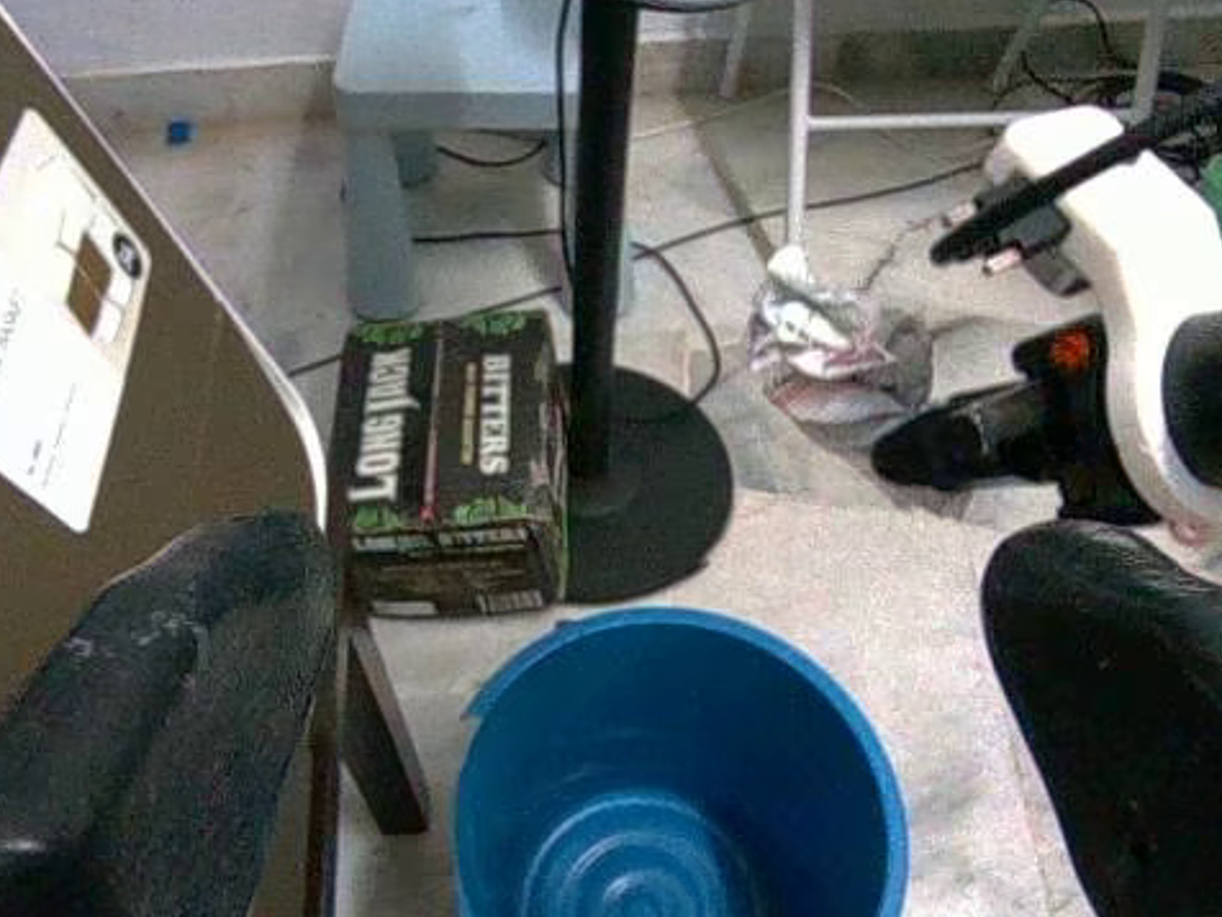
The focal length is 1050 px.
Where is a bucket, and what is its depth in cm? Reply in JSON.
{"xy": [681, 838], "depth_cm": 82.8}
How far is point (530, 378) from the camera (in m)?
0.90
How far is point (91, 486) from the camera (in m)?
0.23
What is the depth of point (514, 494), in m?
0.84
